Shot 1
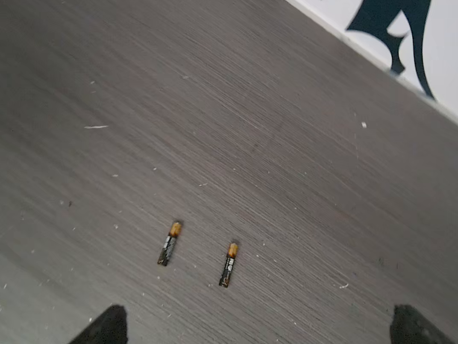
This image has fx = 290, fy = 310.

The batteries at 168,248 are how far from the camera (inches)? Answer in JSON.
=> {"value_in": 12.6}
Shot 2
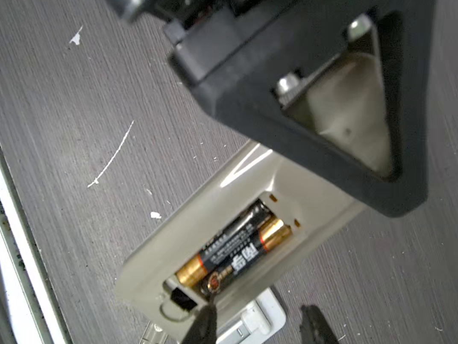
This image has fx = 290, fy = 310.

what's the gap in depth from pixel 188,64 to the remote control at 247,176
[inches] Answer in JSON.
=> {"value_in": 1.4}
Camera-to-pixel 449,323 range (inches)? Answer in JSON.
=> {"value_in": 13.9}
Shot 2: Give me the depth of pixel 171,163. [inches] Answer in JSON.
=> {"value_in": 12.9}
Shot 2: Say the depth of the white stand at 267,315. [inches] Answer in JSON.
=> {"value_in": 12.8}
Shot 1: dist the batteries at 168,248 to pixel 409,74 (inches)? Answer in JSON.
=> {"value_in": 17.9}
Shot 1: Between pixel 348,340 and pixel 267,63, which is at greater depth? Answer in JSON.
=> {"value": "pixel 267,63"}
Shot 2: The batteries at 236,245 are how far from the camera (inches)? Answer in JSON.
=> {"value_in": 4.5}
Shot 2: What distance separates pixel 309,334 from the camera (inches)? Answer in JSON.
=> {"value_in": 3.3}
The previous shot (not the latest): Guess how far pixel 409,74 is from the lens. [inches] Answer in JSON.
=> {"value_in": 17.7}
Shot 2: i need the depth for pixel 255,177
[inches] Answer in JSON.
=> {"value_in": 4.1}
